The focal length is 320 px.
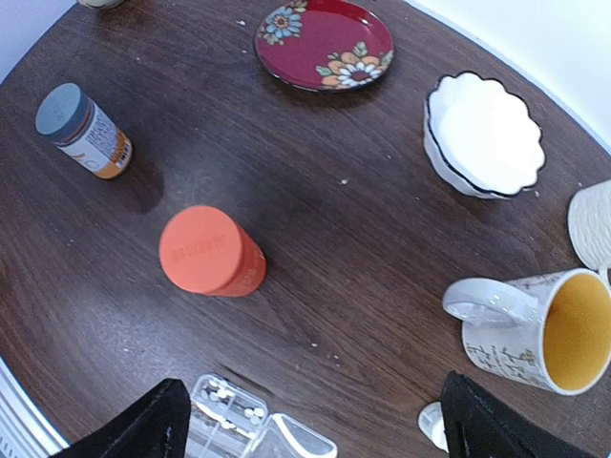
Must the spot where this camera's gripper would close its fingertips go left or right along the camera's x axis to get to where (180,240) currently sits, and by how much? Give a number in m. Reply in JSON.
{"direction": "left", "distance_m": 0.078}

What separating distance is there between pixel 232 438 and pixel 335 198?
0.797ft

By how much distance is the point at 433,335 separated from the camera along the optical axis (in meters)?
0.272

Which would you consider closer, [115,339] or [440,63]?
[115,339]

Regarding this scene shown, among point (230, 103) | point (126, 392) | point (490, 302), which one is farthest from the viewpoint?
point (230, 103)

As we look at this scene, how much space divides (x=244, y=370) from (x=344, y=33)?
378 millimetres

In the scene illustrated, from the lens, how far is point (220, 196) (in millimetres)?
298

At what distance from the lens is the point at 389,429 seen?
251 millimetres

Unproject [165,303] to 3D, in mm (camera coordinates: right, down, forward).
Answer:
(-134, 72, 275)

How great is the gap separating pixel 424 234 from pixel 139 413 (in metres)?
0.276

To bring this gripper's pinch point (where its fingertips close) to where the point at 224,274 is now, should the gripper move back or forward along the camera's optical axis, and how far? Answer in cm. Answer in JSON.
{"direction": "forward", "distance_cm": 8.4}

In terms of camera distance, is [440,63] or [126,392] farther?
[440,63]

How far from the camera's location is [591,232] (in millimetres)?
259

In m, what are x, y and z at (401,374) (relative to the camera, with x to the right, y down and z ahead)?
(0.082, 0.133, 0.264)

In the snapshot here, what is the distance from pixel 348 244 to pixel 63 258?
0.997 ft

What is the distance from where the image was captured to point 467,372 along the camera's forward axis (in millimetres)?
264

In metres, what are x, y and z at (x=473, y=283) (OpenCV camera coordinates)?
(0.111, 0.039, 0.200)

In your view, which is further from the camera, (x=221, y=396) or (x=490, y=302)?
(x=221, y=396)

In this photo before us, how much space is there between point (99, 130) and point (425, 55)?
369mm

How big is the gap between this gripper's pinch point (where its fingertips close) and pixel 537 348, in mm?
156

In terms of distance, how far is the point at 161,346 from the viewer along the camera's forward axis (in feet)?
0.871

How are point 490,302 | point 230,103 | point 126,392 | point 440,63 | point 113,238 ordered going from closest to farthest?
1. point 490,302
2. point 126,392
3. point 113,238
4. point 230,103
5. point 440,63

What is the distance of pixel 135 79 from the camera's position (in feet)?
1.087

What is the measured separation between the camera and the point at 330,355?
268 mm

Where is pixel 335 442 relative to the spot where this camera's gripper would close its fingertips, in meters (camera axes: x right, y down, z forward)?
(0.022, 0.142, 0.157)

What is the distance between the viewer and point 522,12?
29.0cm

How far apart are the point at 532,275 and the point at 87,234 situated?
47.4cm
